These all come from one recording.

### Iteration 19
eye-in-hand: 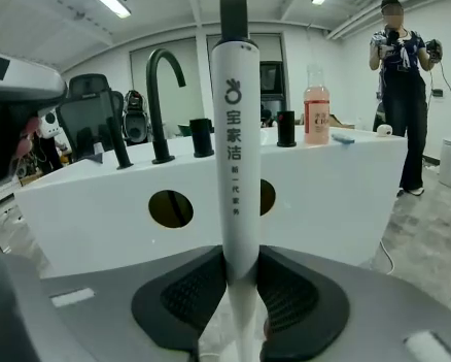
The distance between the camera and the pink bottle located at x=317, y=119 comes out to 29.8 centimetres.
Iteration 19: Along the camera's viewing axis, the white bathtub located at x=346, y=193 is 35.6 centimetres out.

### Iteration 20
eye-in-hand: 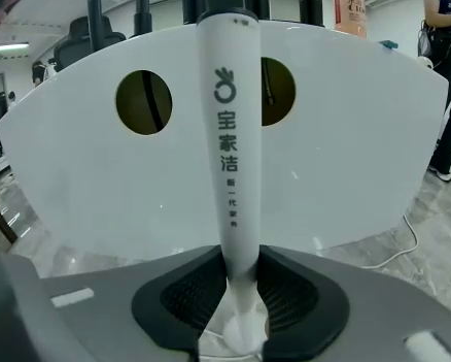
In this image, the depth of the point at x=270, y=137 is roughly 24.3 centimetres.
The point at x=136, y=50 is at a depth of 17.6 centimetres.
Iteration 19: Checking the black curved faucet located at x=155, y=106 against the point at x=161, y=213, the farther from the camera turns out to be the point at x=161, y=213.
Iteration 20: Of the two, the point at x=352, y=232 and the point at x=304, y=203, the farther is the point at x=352, y=232.
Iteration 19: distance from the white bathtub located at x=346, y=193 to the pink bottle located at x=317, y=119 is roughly 22.5 centimetres
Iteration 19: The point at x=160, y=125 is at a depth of 32.1 centimetres.
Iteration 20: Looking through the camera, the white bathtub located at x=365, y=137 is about 22.7 centimetres away.
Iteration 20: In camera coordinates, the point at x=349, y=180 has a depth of 28.0 centimetres.
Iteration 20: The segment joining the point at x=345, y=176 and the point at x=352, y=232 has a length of 23.0 centimetres.
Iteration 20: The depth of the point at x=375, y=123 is 21.0 centimetres.
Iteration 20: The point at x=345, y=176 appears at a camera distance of 27.6 centimetres.
